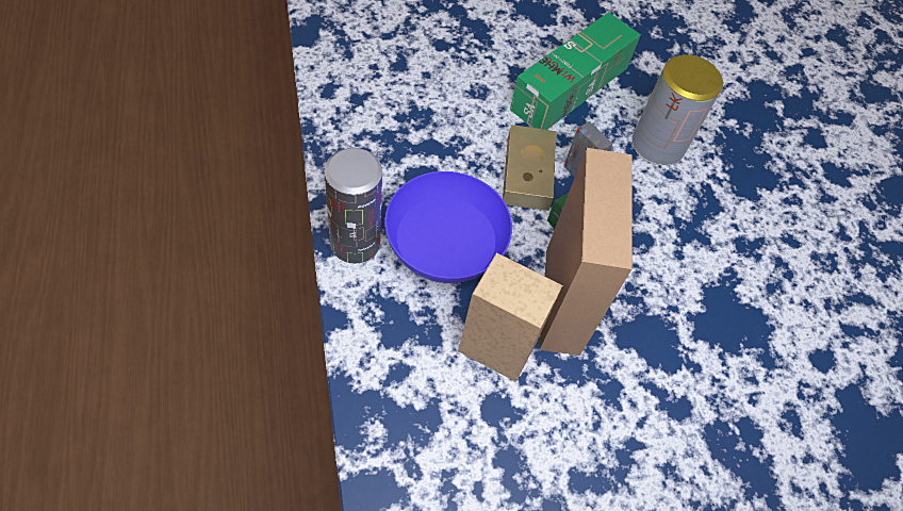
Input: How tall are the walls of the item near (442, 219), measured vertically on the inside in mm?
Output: 31 mm.
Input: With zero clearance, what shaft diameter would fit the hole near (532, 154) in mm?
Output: 27 mm.
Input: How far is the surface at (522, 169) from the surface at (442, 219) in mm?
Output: 108 mm.
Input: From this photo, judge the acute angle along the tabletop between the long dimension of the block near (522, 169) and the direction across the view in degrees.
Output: 84 deg.
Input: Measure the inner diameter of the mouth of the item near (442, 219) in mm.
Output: 130 mm.
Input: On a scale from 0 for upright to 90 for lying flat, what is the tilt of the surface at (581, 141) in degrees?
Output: 1 deg.
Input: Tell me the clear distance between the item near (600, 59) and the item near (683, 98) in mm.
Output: 72 mm.
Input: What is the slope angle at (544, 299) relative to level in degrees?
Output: 0 deg.
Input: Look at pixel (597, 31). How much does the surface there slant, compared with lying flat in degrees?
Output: 0 deg.
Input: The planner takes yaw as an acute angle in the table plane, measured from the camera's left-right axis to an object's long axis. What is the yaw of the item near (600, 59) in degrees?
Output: 45 deg.
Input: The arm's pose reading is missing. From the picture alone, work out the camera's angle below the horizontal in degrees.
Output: 59 deg.
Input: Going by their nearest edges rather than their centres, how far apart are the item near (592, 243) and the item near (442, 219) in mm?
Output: 43 mm.
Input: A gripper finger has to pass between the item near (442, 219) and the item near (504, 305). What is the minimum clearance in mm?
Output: 26 mm.
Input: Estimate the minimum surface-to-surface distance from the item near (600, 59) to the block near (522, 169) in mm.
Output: 12 mm.
